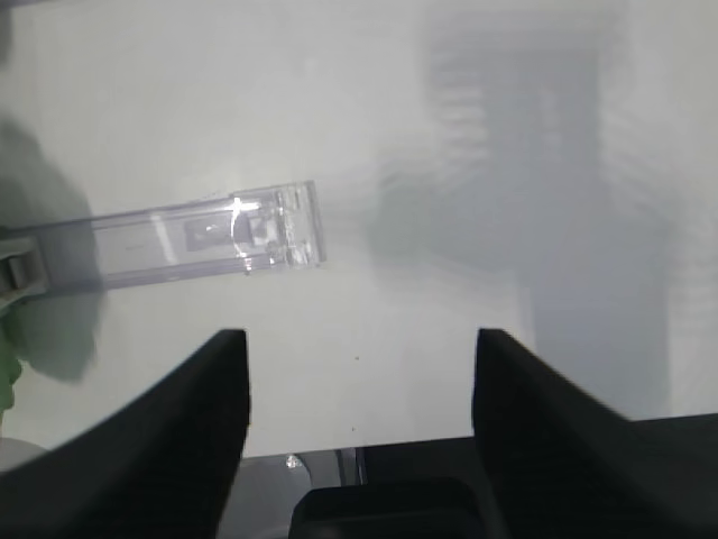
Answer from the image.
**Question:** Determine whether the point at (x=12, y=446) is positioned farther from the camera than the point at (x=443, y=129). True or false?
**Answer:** true

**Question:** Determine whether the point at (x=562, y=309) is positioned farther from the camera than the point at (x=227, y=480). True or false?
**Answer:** true

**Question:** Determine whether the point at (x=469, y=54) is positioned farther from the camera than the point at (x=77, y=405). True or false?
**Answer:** false

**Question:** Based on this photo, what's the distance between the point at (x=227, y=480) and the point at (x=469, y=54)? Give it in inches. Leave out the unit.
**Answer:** 8

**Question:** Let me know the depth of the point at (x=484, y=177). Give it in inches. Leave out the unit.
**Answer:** 10

